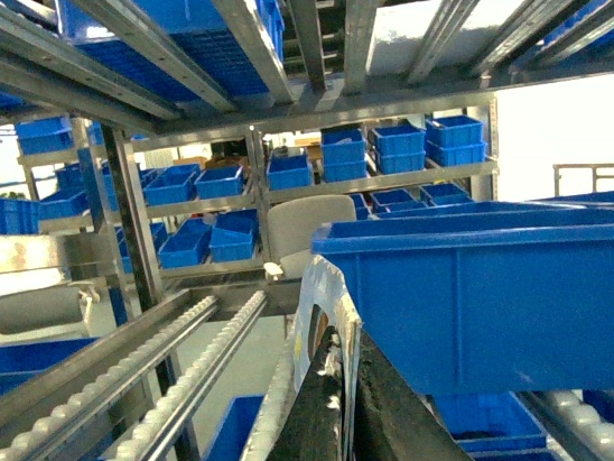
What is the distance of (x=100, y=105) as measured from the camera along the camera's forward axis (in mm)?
890

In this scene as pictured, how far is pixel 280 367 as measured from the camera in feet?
2.24

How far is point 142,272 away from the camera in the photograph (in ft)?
3.57

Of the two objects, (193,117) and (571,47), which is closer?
(571,47)

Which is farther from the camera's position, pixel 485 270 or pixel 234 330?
pixel 234 330

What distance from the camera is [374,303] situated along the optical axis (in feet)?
1.58

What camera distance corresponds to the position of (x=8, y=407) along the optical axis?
59.8 cm

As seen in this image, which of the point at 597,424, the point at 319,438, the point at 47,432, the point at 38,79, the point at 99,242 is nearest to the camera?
the point at 319,438

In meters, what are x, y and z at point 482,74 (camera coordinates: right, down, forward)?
(0.418, -0.372, 1.084)

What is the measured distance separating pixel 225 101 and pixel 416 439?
1052 millimetres

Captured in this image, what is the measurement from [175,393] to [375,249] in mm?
364

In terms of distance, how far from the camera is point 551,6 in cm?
71.8

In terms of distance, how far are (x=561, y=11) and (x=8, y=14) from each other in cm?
86.7

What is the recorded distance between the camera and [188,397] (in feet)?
2.09

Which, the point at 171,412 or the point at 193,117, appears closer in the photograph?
the point at 171,412

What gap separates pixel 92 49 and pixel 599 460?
83.9 centimetres

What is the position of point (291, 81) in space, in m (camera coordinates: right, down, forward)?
(-0.033, -0.341, 1.039)

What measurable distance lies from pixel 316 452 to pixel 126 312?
1.15 meters

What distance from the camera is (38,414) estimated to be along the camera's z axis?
623 mm

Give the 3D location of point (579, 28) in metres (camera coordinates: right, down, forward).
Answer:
(0.527, -0.391, 0.880)

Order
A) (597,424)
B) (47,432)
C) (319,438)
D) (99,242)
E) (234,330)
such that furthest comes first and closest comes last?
(99,242)
(234,330)
(47,432)
(597,424)
(319,438)

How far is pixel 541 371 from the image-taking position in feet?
1.56

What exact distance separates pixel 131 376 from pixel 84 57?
0.53 m
